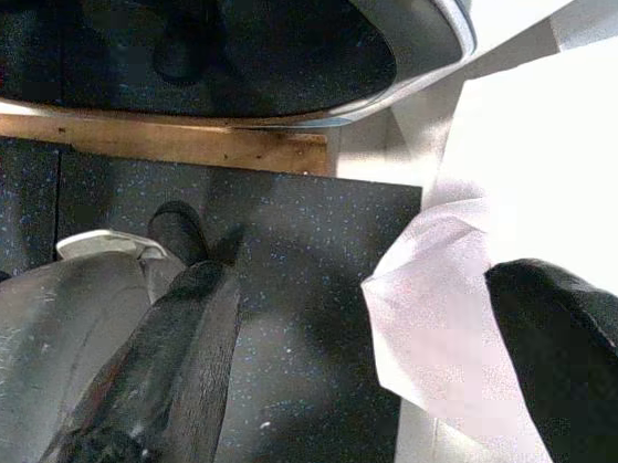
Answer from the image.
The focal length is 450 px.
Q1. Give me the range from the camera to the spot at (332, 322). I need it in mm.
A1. 623 mm

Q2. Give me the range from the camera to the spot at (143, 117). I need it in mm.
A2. 546 mm

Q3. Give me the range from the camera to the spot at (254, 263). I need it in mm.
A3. 600 mm

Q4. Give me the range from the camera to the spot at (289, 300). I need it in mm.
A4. 611 mm

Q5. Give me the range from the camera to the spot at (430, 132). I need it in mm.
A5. 610 mm

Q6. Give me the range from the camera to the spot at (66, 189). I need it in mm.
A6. 550 mm

